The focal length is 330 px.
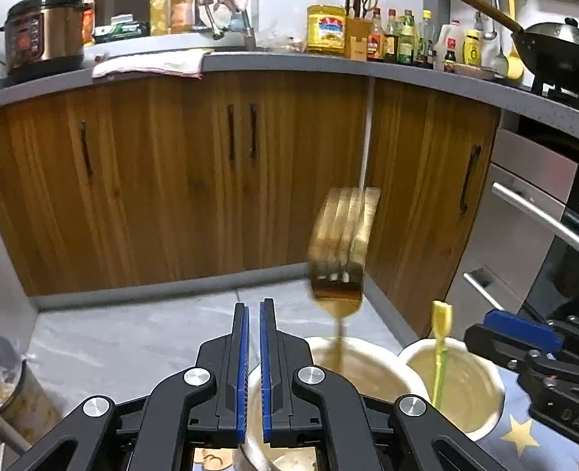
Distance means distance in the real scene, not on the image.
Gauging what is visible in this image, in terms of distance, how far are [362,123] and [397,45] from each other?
0.421 m

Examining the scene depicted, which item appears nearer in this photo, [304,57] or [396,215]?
[304,57]

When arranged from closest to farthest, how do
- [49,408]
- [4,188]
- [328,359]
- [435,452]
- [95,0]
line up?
[435,452] < [328,359] < [49,408] < [4,188] < [95,0]

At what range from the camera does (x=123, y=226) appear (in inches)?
34.64

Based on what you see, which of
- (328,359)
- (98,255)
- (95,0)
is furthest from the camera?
(95,0)

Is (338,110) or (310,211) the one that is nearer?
(338,110)

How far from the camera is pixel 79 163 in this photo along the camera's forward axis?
2.421 ft

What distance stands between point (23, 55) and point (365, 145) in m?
1.092

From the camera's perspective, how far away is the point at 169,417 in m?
0.061

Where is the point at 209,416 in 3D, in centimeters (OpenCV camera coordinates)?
(-1.8, 4.3, 6.7)

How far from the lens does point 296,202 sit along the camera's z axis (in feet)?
3.417

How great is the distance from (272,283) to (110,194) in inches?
25.57

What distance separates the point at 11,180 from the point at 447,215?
117.7 centimetres

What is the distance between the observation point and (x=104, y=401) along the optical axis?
2.49 inches

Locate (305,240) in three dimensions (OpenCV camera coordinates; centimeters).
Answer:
(5.6, 1.8, 113.5)

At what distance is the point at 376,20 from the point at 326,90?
534 millimetres

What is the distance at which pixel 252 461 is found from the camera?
0.330ft

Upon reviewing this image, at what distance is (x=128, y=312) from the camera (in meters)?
1.012

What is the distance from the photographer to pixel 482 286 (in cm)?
59.8

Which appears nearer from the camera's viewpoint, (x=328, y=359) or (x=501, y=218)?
(x=328, y=359)

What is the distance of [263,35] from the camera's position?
3.696 ft

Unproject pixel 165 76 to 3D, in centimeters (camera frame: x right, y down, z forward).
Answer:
(-30.6, -40.7, 71.4)

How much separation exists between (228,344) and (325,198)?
99.8 cm
